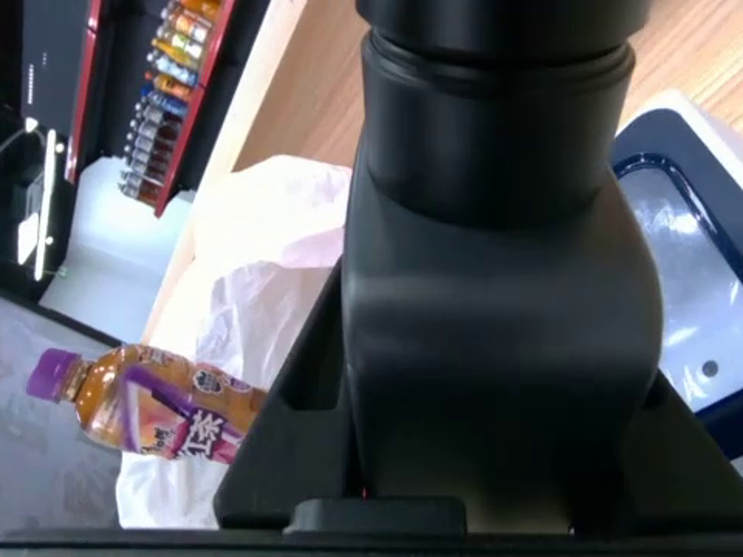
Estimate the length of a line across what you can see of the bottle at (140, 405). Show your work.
Physical size ≈ 5.9 cm
Endpoints: (126, 450), (159, 350)
Apparent size = √((159 - 126)² + (450 - 350)²) = 105 px
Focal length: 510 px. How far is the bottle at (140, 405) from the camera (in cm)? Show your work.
Depth = focal length × physical size / apparent size = 510 × 5.9 / 105 = 28.7 cm
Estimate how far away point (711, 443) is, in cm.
7.7
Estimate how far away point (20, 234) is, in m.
3.60
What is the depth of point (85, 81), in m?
1.62
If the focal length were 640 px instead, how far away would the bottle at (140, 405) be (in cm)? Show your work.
Depth = focal length × physical size / apparent size = 640 × 5.9 / 105 = 36.0 cm
